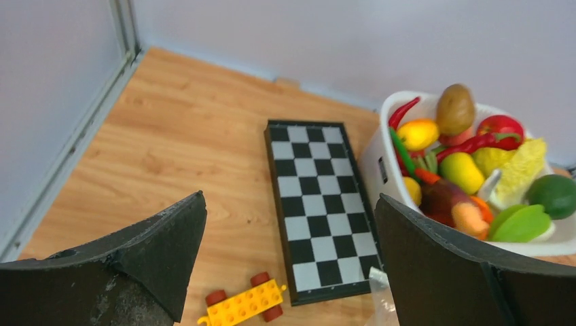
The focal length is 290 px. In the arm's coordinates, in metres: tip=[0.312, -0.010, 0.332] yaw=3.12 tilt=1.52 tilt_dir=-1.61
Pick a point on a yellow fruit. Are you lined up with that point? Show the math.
Yellow fruit: at (416, 132)
Going straight down, the gripper lands at: (233, 305)
Error right in the picture ≈ 0.259 m
Error up in the picture ≈ 0.256 m
Picture right, in the arm's axes = (cos(yaw), sin(yaw)) = (cos(3.12), sin(3.12)) = (-1.000, 0.022)
Picture up, in the arm's axes = (-sin(yaw), cos(yaw)) = (-0.022, -1.000)
Move = error right × picture right + error up × picture up = 0.259 × (-1.000, 0.022) + 0.256 × (-0.022, -1.000) = (-0.265, -0.250) m
Goal = tip + move = (0.312, -0.010) + (-0.265, -0.250) = (0.047, -0.260) m
Length of the move = √((-0.265)² + (-0.250)²) = 0.364 m
Lined up (within 0.02 m)? 0.364 ≥ 0.02, so no
